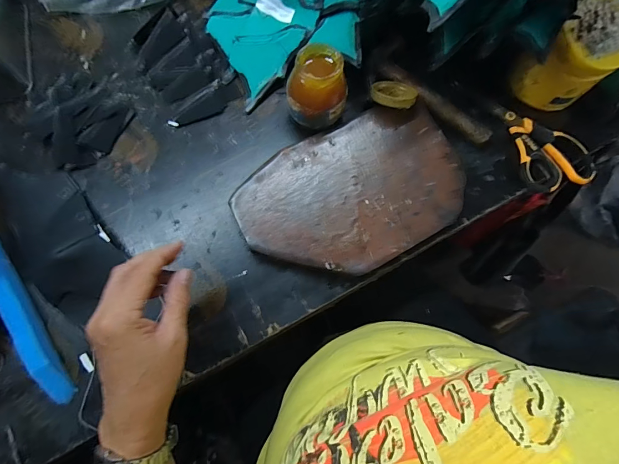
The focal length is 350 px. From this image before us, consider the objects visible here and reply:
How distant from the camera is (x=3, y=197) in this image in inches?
15.75

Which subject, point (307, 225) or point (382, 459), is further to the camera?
point (307, 225)

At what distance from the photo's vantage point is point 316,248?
0.388 meters

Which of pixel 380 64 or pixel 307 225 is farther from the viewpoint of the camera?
pixel 380 64

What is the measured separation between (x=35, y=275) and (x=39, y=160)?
0.145 meters

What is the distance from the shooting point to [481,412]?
228mm

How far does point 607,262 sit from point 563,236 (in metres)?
0.150

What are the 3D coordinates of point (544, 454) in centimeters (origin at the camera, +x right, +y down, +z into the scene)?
(12.9, 12.1, 19.1)

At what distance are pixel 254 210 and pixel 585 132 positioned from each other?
0.436m

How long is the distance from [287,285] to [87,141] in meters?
0.291

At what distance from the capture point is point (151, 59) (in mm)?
451

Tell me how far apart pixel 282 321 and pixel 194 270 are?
0.373ft

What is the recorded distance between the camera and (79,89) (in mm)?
434

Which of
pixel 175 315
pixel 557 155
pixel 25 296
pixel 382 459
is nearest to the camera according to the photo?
pixel 382 459

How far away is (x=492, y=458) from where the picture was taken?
20.3 centimetres

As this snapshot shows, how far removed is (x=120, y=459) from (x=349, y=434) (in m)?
0.173

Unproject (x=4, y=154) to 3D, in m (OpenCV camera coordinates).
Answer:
(-0.362, -0.092, 0.415)

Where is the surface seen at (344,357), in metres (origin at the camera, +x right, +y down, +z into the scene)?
(0.040, 0.142, 0.395)

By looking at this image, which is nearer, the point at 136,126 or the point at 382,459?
the point at 382,459

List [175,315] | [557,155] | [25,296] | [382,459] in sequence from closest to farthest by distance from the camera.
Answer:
[382,459], [175,315], [25,296], [557,155]

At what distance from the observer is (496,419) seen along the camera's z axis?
21.9cm

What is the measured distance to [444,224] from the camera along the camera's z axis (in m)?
0.400

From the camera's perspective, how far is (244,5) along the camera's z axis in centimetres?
48.5
